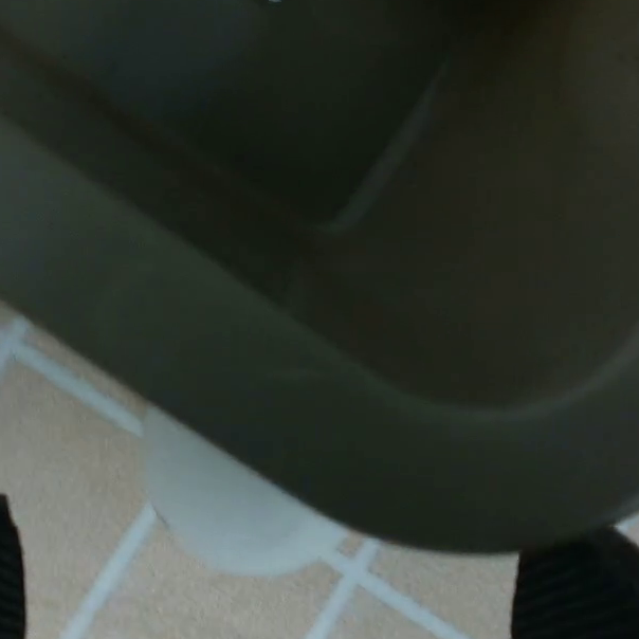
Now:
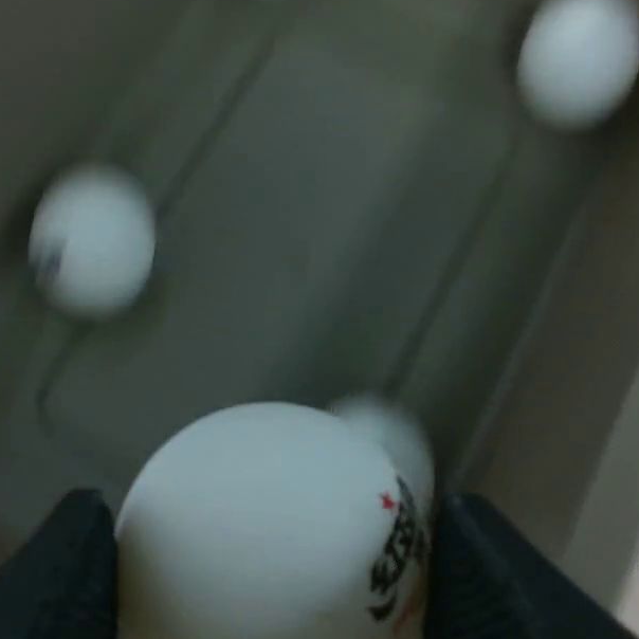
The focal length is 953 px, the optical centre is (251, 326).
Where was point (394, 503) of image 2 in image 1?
moved
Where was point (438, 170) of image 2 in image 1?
out of view
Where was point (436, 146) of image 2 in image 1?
out of view
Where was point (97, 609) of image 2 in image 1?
on the gripper
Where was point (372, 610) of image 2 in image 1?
moved
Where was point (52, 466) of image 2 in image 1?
out of view
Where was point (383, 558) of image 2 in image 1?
moved
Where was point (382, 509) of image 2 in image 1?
moved
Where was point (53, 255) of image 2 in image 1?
out of view
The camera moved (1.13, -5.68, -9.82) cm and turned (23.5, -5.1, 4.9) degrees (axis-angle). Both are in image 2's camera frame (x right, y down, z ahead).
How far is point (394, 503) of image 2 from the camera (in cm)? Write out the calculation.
In image 1: it moved, so can't triangulate
Estimated depth ≈ 10.7 cm
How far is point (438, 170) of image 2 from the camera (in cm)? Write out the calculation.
In image 1: out of view, so can't triangulate
Estimated depth ≈ 33.7 cm
